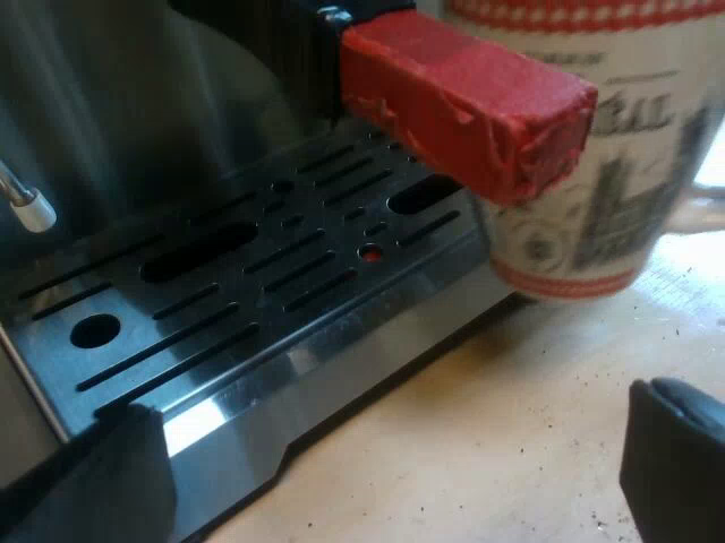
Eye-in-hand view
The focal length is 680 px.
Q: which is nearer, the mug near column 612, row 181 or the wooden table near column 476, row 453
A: mug
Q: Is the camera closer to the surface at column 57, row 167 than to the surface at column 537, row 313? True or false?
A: True
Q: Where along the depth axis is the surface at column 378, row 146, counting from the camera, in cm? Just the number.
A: 34.9
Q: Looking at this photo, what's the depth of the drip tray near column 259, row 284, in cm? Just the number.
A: 27.5
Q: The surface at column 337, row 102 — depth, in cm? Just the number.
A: 13.6
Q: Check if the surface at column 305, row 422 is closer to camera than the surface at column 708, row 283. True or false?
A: True
